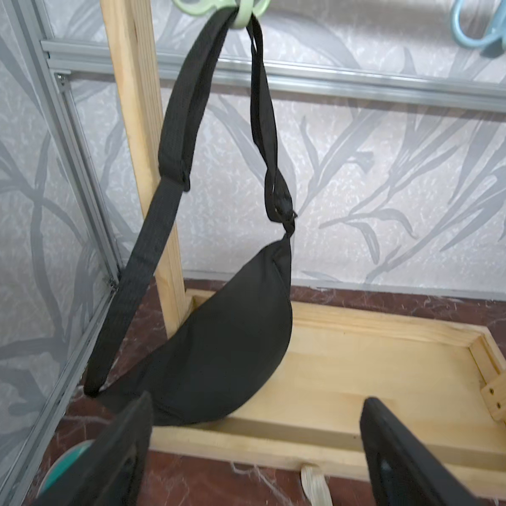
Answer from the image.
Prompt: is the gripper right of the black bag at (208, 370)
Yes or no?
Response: Yes

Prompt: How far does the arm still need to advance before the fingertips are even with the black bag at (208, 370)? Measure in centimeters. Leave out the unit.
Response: 21.2

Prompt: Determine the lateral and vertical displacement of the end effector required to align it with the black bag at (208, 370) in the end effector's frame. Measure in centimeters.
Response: left by 6.4 / down by 21.8

